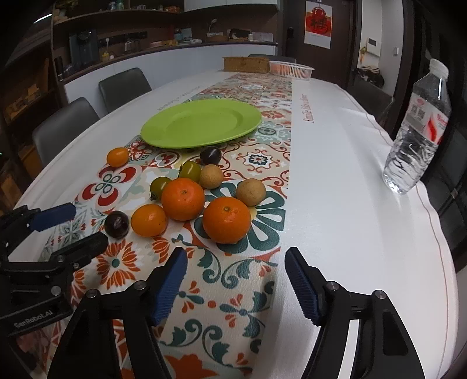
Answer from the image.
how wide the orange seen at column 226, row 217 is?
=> Around 0.038 m.
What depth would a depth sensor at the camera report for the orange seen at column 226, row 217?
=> Around 0.138 m.
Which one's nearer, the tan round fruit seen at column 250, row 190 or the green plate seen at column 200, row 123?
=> The tan round fruit.
